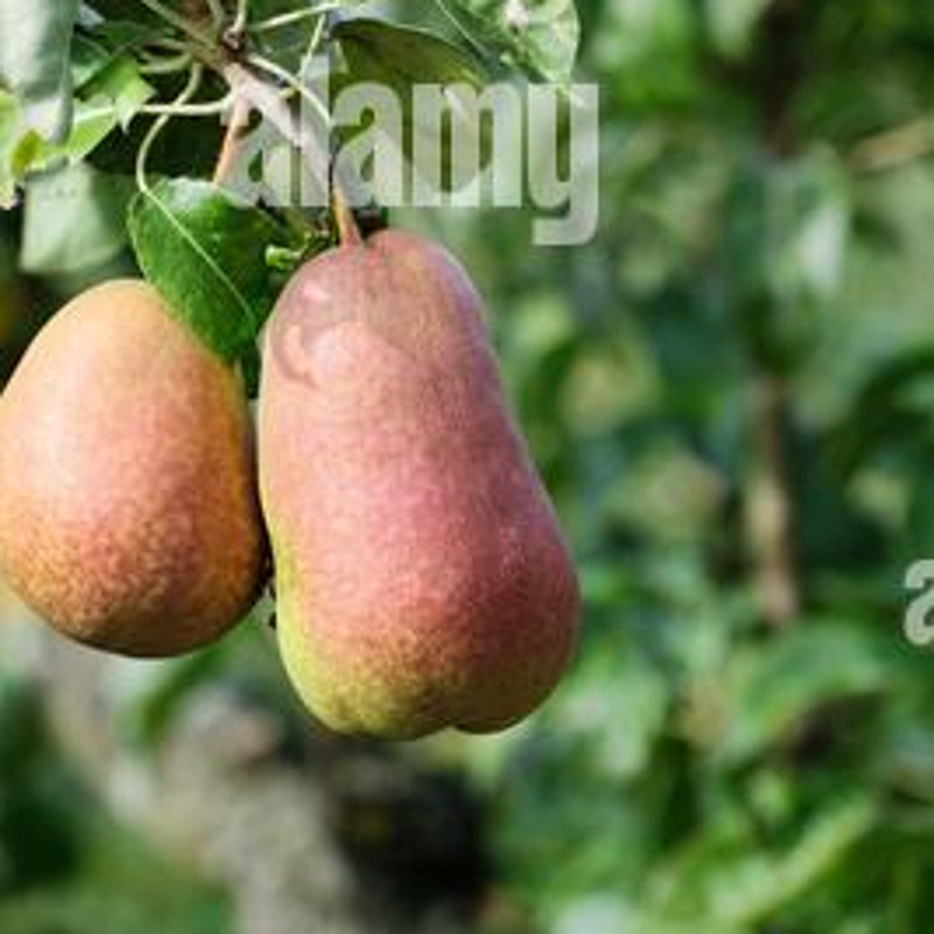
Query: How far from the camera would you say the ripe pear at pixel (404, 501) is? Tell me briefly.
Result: Somewhere near 94.5 cm.
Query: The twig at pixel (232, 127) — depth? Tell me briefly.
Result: Looks like 99.4 cm.
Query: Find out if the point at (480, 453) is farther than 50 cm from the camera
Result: yes
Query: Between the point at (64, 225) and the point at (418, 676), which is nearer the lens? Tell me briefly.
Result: I'd say the point at (418, 676).
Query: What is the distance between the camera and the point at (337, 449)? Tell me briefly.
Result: Around 95.0 cm.
